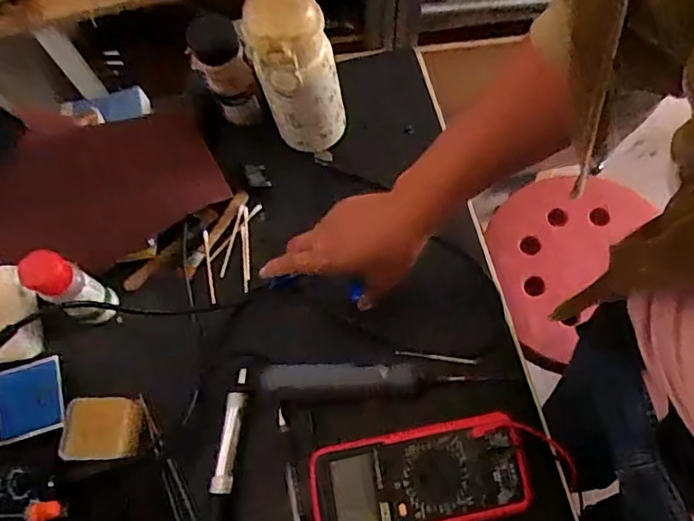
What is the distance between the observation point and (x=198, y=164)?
62.2cm

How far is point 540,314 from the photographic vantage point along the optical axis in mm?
777

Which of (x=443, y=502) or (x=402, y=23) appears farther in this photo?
(x=402, y=23)

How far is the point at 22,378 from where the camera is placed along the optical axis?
1.844 feet

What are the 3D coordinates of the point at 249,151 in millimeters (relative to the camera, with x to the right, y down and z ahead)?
(-104, -119, 648)

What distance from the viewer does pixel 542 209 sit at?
83.5 cm

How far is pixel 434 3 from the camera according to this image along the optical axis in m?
0.87

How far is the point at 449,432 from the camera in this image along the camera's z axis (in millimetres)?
488

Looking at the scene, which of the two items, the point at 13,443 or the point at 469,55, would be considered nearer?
the point at 13,443

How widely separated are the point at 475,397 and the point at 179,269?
1.079ft

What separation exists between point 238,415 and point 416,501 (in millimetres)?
178

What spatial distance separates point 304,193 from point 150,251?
0.564ft

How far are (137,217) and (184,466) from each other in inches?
9.93

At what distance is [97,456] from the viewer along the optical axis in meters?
0.52

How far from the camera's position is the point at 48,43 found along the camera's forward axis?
30.59 inches

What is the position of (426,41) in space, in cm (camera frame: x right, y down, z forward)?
(13.3, -35.6, 91.9)

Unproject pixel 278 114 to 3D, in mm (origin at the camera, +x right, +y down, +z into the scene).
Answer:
(-65, -145, 583)

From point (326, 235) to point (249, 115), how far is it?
24.1 centimetres

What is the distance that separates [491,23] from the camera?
936mm

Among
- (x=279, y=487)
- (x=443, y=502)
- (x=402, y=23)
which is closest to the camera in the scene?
(x=443, y=502)

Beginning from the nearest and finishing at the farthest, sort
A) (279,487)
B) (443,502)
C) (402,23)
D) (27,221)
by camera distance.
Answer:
(443,502) < (279,487) < (27,221) < (402,23)

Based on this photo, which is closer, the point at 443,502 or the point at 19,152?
the point at 443,502

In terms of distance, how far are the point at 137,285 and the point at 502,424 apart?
39.0 cm
